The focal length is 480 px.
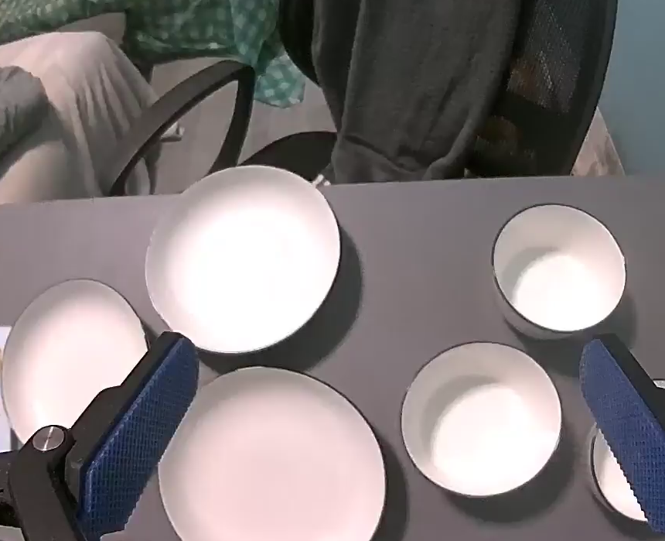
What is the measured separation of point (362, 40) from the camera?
0.51 metres

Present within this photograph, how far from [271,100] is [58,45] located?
0.64m

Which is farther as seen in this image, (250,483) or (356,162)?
(356,162)

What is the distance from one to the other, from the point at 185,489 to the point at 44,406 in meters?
0.16

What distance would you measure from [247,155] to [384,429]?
3.426 feet

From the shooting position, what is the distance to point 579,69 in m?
0.37

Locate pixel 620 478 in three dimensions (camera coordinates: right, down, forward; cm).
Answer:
(20.5, 16.4, 28.4)

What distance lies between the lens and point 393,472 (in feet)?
1.05

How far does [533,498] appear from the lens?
0.30 metres

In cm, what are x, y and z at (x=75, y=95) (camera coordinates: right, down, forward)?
(-59.1, -36.6, 91.1)

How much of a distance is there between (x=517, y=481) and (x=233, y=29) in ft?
4.46

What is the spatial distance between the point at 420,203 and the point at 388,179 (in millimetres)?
233

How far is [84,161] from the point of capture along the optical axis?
37.25 inches

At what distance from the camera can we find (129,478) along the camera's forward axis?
79 millimetres

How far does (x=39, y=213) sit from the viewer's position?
0.45 m

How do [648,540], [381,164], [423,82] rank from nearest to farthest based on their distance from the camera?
[648,540]
[423,82]
[381,164]

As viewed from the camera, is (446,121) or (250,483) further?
(446,121)

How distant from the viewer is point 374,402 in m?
0.34

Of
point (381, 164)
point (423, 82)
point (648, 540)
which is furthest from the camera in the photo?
point (381, 164)

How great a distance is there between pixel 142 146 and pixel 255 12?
3.100 feet

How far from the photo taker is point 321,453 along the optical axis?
1.075 ft

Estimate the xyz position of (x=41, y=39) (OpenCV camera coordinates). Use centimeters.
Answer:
(-78.9, -56.2, 97.5)

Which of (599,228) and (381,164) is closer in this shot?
(599,228)
